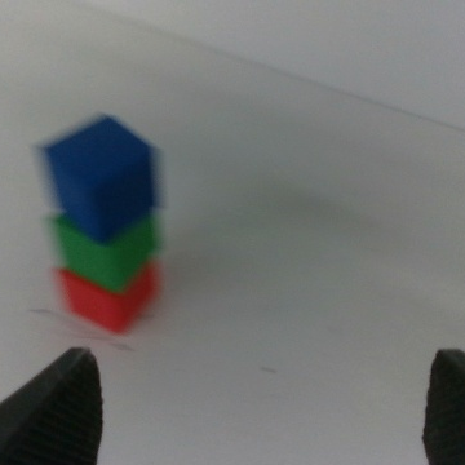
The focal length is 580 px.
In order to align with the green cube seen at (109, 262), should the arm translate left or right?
left
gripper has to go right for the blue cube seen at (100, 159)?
no
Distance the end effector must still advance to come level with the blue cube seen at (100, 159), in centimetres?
23.3 cm
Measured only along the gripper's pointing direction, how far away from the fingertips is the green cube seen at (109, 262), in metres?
0.237 m
